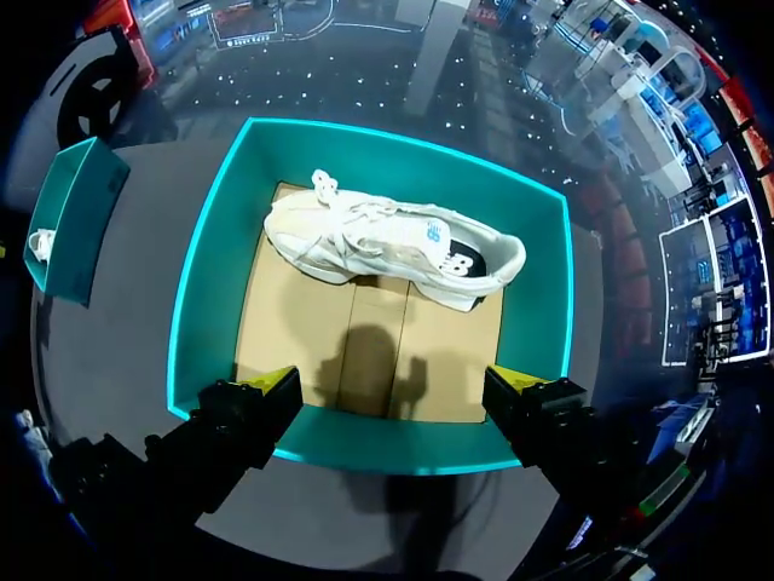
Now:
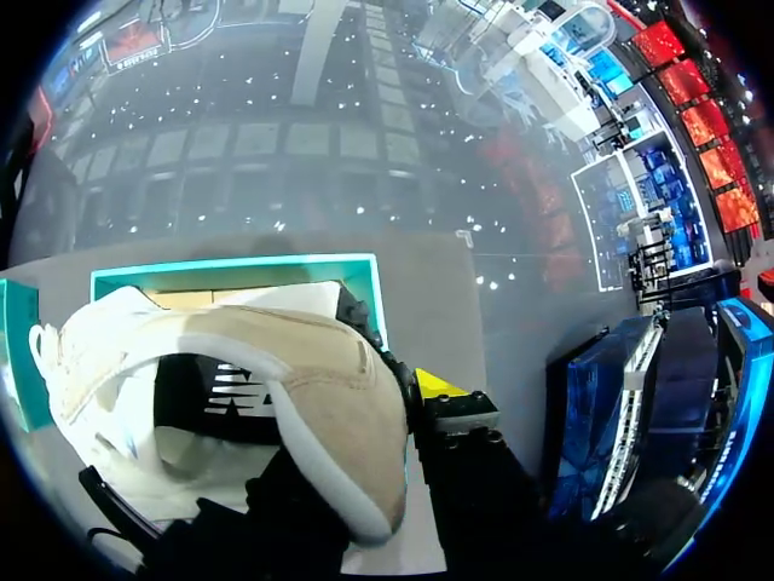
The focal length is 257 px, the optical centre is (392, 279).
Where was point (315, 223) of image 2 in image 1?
hidden
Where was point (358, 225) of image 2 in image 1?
hidden
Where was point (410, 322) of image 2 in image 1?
hidden
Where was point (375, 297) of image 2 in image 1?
[567, 232]
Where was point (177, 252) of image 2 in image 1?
hidden
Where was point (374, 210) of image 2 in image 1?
hidden
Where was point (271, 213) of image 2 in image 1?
hidden
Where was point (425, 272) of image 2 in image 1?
hidden
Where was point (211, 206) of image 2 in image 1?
hidden
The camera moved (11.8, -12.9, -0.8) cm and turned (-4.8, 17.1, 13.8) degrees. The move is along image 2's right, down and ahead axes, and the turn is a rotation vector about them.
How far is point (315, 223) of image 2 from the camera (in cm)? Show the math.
Same point in image 1: hidden, so can't triangulate
Depth ≈ 41.9 cm
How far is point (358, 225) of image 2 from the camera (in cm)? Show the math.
Same point in image 1: hidden, so can't triangulate
Depth ≈ 45.4 cm
